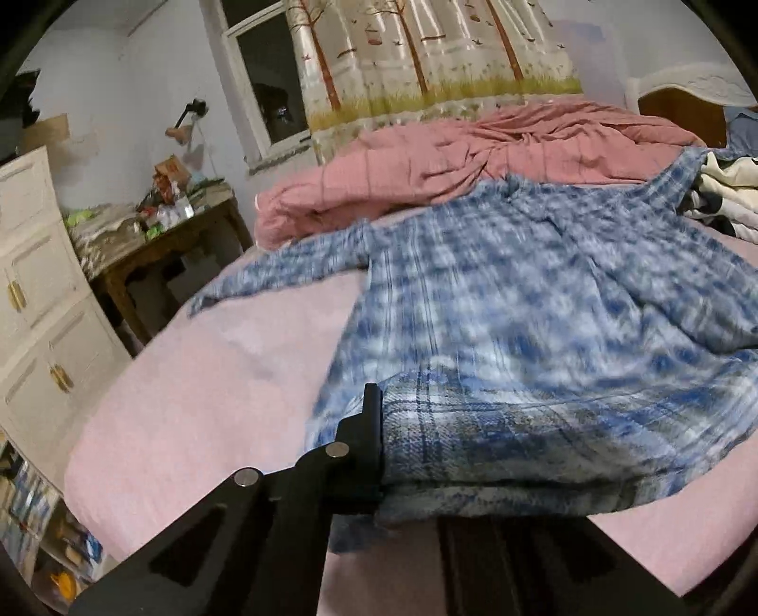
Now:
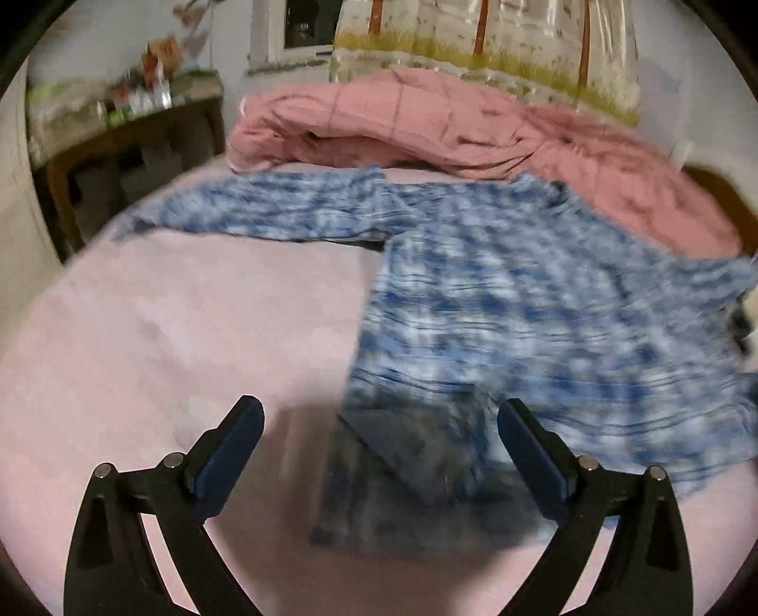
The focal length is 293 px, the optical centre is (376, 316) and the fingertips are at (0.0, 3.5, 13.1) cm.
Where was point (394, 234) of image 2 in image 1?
[372, 254]
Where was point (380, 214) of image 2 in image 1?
[366, 247]
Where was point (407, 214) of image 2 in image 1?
[383, 241]
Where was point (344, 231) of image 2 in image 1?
[343, 264]
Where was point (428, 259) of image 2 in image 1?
[397, 261]
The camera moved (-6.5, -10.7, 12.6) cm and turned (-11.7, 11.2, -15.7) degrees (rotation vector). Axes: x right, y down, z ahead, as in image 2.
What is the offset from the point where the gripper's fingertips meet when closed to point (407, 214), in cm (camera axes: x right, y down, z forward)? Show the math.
Same point in image 1: (383, 241)
Lens distortion: small
Corrected for the turn = (383, 241) rotated by (11.7, -11.2, 15.7) degrees = (355, 170)
Disparity in x = 355 − 407 = -52 px
Pixels from centre = 355 − 376 = -21 px
Depth = (focal length × move right − pixels from centre × move ahead) ÷ disparity = (293 × (-6.5) − (-21) × 12.6) ÷ (-52) = (-1904.5 − (-264.6)) ÷ (-52) = -1639.9 ÷ (-52) = 31.5 cm
Right of the camera ≈ 3.5 cm
Down from the camera ≈ -11.5 cm
Offset = (right, down, depth) − fingertips = (3.5, -11.5, 31.5) − (0.0, 3.5, 13.1) = (3.5, -15.0, 18.4) cm
Would the fingertips close on that exact spot? no
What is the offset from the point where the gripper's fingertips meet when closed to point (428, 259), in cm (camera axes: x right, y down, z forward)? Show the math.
Same point in image 1: (397, 261)
Lens distortion: small
Corrected for the turn = (397, 261) rotated by (11.7, -11.2, 15.7) degrees = (363, 197)
Disparity in x = 363 − 428 = -65 px
Pixels from centre = 363 − 376 = -13 px
Depth = (focal length × move right − pixels from centre × move ahead) ÷ disparity = (293 × (-6.5) − (-13) × 12.6) ÷ (-65) = (-1904.5 − (-163.8)) ÷ (-65) = -1740.7 ÷ (-65) = 26.8 cm
Right of the camera ≈ 4.8 cm
Down from the camera ≈ -5.4 cm
Offset = (right, down, depth) − fingertips = (4.8, -5.4, 26.8) − (0.0, 3.5, 13.1) = (4.8, -8.9, 13.7) cm
Would the fingertips close on that exact spot? no
